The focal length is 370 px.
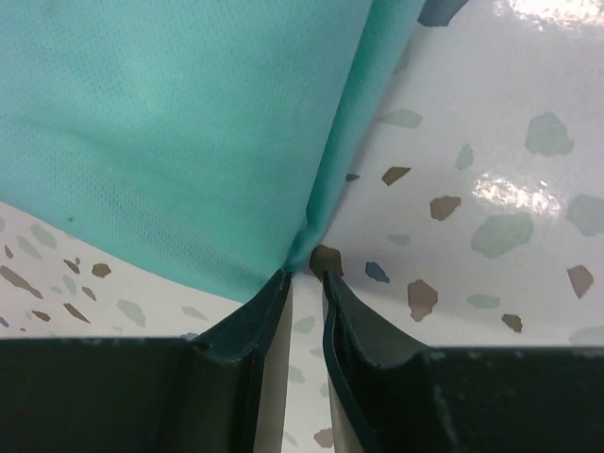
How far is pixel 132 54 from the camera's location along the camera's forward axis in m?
0.124

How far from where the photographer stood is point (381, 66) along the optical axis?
11.0 centimetres

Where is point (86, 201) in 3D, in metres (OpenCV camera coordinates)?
(-0.096, -0.013, 0.158)

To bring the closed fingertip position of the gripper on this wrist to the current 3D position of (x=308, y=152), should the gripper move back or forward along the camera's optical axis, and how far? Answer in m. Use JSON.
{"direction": "back", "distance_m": 0.023}

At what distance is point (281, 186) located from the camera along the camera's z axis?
135 millimetres

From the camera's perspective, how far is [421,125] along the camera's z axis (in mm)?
118

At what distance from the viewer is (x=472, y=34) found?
0.338ft

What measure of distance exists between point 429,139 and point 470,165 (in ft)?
0.052

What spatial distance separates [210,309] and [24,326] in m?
0.152

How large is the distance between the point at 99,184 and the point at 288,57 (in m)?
0.098

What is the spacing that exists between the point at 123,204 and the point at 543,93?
0.515 ft

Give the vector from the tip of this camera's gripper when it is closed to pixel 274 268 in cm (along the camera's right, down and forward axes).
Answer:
(-1.3, -0.3, 0.7)

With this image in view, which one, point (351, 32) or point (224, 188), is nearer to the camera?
point (351, 32)

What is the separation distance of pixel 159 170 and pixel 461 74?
0.112m

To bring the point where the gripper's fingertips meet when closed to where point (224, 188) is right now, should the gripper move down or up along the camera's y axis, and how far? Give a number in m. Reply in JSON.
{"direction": "up", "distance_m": 0.034}

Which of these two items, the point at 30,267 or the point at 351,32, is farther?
the point at 30,267

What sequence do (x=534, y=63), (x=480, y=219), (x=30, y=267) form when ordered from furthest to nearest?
(x=30, y=267), (x=480, y=219), (x=534, y=63)

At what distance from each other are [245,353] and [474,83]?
9.8cm

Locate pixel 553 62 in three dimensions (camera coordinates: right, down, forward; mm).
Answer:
(67, -47, 101)

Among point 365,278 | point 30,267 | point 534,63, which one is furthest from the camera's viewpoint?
point 30,267

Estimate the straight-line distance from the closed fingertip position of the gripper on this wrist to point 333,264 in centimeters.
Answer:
1.3

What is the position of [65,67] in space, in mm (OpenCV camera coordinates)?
(-88, -59, 132)

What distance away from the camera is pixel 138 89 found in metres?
0.129

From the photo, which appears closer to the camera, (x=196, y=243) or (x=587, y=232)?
(x=587, y=232)

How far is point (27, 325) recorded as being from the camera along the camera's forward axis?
0.241 meters

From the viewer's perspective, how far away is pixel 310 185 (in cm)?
13.5

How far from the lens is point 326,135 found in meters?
0.123
